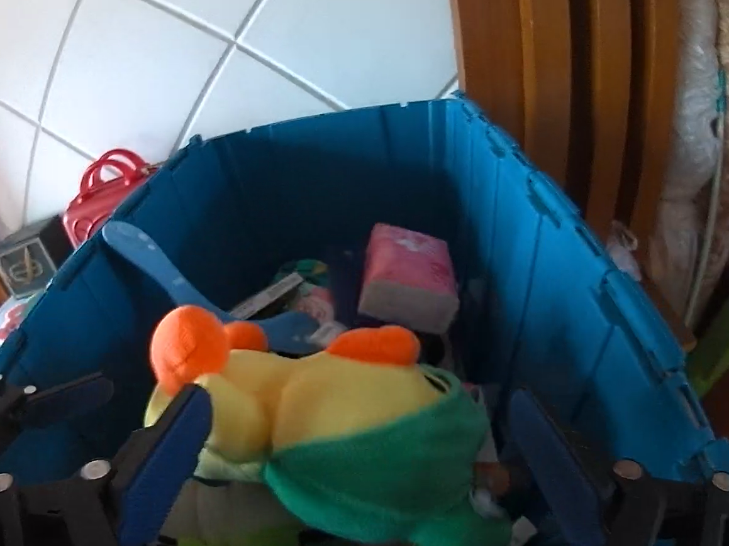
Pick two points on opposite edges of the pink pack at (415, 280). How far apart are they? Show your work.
Actual size: about 9.1 cm
Edges: (364, 268), (457, 291)
Size in pixels = sqrt((457 - 364)^2 + (291 - 268)^2) = 96 px
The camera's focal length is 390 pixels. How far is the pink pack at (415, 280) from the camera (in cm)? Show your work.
Depth = focal length * actual size / size in pixels = 390 * 9.1 / 96 = 37.0 cm
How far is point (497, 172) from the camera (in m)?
0.319
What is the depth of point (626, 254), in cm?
76.0
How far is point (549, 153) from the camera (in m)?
0.664
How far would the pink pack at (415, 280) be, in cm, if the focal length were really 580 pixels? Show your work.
Depth = focal length * actual size / size in pixels = 580 * 9.1 / 96 = 55.0 cm
